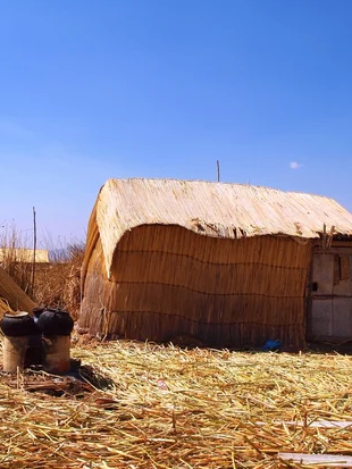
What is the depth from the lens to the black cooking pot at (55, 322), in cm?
435.9
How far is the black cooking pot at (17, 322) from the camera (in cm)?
433.6
